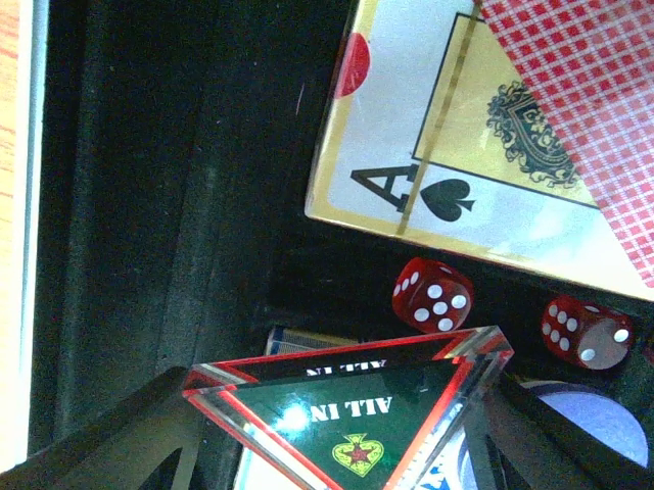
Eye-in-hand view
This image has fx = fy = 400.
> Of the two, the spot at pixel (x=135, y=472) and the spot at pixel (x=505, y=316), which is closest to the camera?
the spot at pixel (x=135, y=472)
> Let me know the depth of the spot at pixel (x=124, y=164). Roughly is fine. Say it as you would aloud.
ninety millimetres
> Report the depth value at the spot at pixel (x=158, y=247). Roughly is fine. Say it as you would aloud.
one hundred two millimetres
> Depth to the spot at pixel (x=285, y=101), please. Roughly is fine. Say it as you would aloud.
eighty-eight millimetres
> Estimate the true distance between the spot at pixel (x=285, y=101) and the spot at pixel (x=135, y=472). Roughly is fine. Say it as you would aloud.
eighty millimetres
